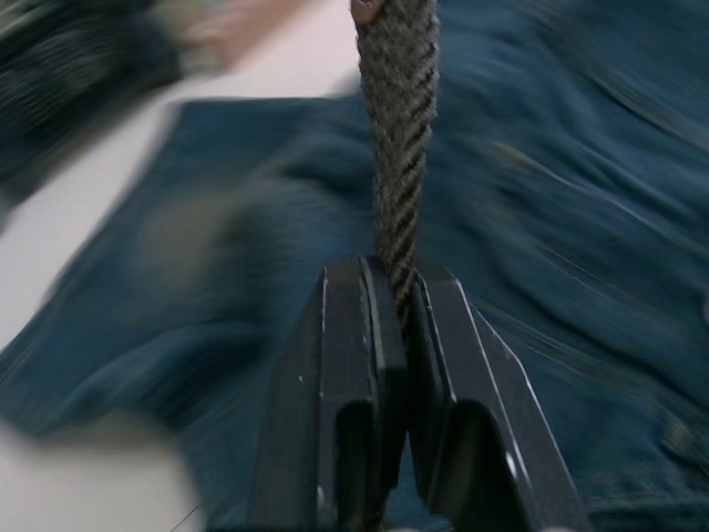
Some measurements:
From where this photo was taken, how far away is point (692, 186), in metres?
0.222
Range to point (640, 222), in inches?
8.4
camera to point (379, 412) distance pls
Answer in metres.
0.061
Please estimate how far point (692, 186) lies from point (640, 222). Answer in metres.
0.039
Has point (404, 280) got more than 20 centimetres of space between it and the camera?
No
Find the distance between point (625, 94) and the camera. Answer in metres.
0.264
